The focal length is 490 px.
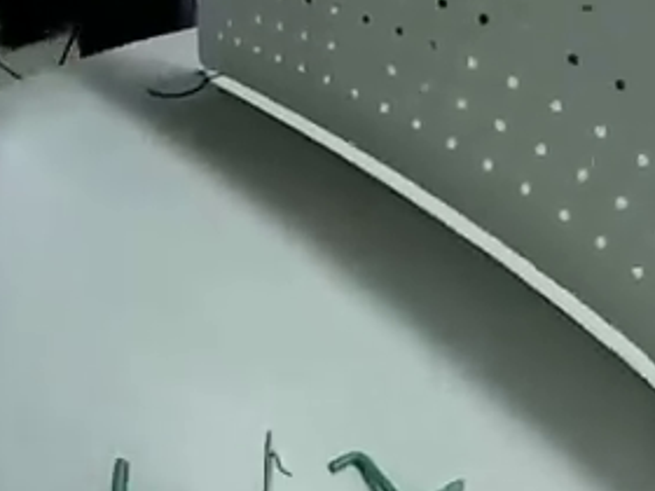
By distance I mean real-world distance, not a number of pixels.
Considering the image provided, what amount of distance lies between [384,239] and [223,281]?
0.098 meters

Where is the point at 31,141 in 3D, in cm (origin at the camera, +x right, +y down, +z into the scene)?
(-23.3, -9.1, 34.1)

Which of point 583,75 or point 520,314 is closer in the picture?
point 583,75

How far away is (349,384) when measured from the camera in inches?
8.30

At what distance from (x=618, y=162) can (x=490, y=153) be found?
75mm

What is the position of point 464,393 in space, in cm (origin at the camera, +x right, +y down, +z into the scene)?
(6.4, 6.6, 21.4)

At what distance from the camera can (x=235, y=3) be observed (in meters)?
0.363

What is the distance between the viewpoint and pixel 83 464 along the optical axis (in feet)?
0.538

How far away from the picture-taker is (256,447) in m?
0.182

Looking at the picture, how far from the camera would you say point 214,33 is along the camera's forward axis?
401mm

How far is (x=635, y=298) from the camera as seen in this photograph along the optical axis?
22.7cm

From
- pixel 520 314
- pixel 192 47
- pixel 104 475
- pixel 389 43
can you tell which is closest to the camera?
pixel 104 475

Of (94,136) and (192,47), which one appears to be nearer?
(94,136)

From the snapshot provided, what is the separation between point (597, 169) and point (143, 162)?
11.10 inches

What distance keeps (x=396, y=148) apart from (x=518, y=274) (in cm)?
11.0

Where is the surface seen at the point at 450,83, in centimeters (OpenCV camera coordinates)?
(7.1, -9.3, 26.5)

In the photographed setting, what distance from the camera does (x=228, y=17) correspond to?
1.239ft

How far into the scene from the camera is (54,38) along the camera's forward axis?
104.93 inches

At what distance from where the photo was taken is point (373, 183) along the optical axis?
33.2cm

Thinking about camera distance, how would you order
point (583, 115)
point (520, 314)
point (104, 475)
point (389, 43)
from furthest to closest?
point (389, 43) → point (520, 314) → point (583, 115) → point (104, 475)

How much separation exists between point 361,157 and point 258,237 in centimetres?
11.2

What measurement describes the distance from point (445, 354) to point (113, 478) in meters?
0.159

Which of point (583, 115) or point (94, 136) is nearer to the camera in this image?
point (583, 115)
